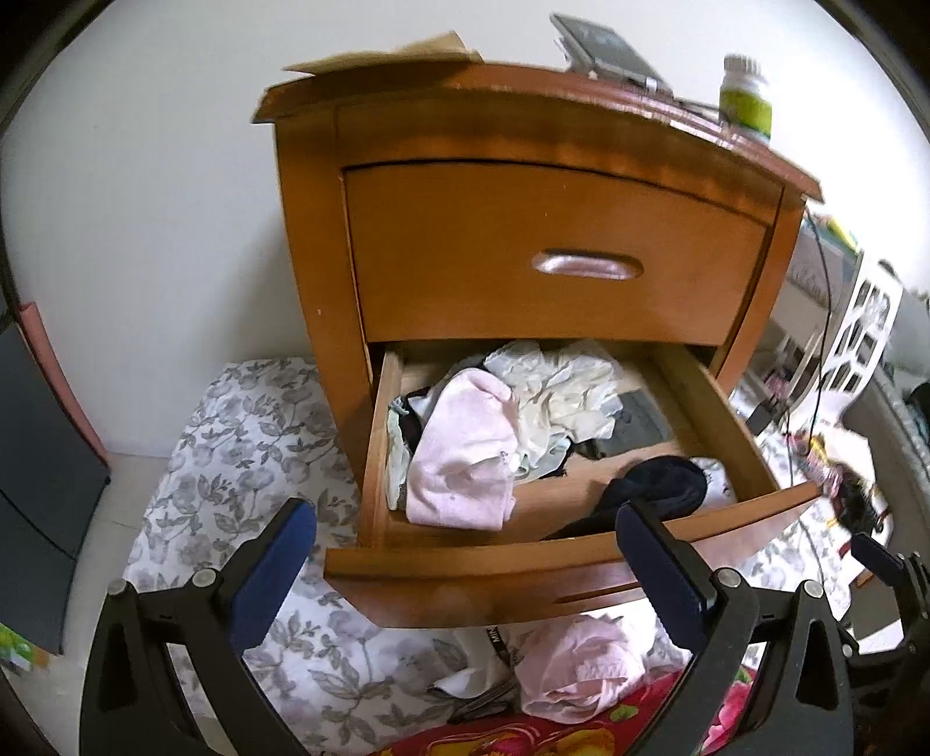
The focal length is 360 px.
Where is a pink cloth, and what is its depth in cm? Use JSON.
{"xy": [460, 476], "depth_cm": 24.2}
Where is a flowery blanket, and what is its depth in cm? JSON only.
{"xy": [347, 683], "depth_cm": 29.7}
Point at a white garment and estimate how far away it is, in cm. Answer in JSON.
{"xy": [567, 389], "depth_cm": 35.6}
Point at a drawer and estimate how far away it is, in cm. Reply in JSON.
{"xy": [460, 250], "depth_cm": 24.9}
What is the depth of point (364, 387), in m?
0.323
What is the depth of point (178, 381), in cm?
76.4
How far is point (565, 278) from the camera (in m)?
0.269
